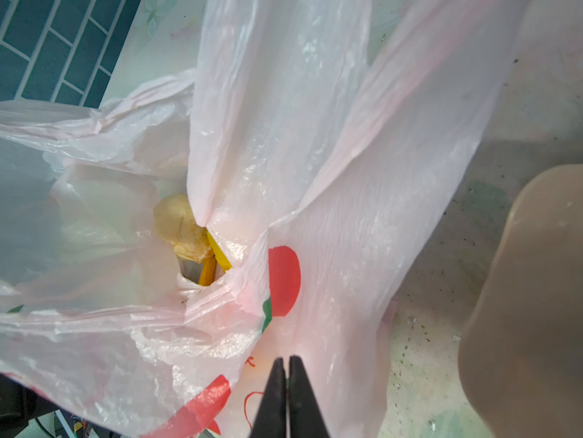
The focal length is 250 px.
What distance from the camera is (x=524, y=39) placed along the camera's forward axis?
0.215 m

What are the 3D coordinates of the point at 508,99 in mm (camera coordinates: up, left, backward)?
(91, -177, -210)

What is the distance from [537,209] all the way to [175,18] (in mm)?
577

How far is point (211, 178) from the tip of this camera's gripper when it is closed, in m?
0.084

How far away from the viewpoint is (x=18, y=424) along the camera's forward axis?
24.1 cm

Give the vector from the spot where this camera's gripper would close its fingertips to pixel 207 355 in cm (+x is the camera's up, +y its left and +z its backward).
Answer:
(-1.5, 4.1, -3.6)

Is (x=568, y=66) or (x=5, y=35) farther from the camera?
(x=5, y=35)

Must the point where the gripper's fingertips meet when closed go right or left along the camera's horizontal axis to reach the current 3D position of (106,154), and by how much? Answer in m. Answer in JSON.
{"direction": "left", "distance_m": 0.116}

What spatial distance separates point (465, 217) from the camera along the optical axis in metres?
0.202

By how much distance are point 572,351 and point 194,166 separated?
25.5 centimetres

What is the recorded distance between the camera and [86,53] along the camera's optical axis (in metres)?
0.482

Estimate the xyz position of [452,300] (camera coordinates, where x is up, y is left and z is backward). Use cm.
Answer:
(-5.9, -12.5, -19.4)

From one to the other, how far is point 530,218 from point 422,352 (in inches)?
4.56

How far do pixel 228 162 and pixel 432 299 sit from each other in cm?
18.4

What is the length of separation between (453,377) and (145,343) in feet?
0.696

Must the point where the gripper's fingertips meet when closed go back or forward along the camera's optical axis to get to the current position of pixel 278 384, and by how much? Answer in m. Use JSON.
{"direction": "back", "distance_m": 0.019}

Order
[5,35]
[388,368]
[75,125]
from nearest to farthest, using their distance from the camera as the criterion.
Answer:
[75,125] → [388,368] → [5,35]

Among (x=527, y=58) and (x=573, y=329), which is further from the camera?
(x=527, y=58)

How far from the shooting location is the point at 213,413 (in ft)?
0.411

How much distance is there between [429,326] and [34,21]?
2.354 ft

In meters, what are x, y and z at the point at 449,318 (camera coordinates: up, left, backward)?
(-0.072, -0.122, -0.192)

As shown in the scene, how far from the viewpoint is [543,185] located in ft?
0.437

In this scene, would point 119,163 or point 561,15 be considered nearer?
point 119,163

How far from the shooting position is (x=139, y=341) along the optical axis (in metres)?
0.127

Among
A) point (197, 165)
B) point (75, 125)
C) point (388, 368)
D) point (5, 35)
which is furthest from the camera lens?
point (5, 35)

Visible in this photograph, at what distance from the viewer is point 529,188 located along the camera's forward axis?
0.444ft

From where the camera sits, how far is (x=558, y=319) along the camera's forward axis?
0.168 metres
